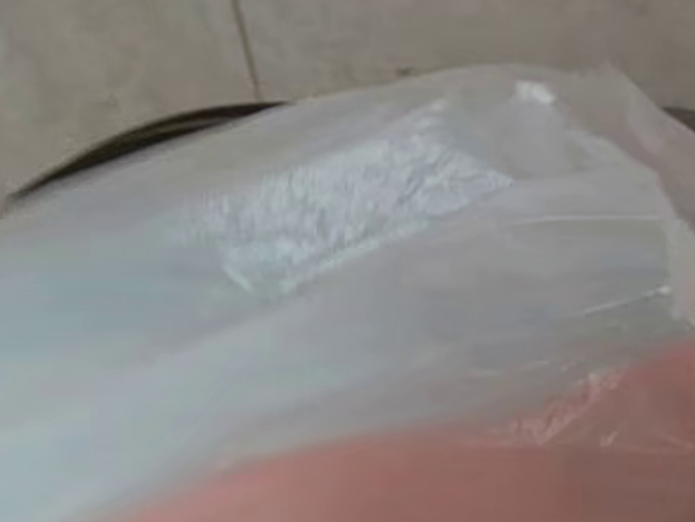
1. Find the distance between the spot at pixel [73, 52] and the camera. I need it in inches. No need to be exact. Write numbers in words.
Twenty-three inches
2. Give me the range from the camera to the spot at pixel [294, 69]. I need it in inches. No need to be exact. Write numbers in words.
Twenty-one inches
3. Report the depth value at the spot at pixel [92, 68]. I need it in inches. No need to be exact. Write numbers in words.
Twenty-three inches
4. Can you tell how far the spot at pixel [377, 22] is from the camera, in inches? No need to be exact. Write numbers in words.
Twenty inches
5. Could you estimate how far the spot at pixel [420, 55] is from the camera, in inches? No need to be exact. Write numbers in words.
Nineteen inches
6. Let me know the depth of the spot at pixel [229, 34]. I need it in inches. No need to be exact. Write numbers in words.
Twenty-one inches
